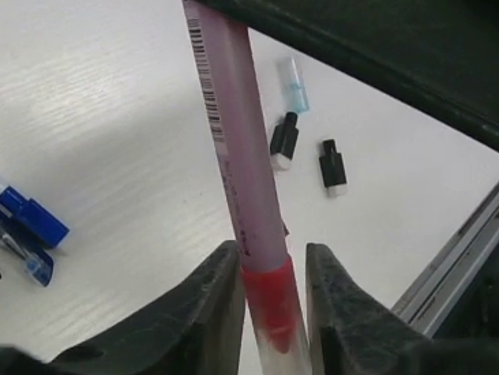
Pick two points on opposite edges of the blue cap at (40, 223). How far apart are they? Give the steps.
Real size ≈ 3.2 cm
Opposite edges: (4, 193), (62, 241)
Apparent size = sqrt((62 - 4)^2 + (241 - 193)^2) = 75 px
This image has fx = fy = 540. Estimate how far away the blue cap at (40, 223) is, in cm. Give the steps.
Depth = focal length * real size / apparent size = 540 * 3.2 / 75 = 23.0 cm
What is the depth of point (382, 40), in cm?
9.3
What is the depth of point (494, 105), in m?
0.10
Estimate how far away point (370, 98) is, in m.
0.43
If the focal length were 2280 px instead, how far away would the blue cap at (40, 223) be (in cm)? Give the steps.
Depth = focal length * real size / apparent size = 2280 * 3.2 / 75 = 97.3 cm
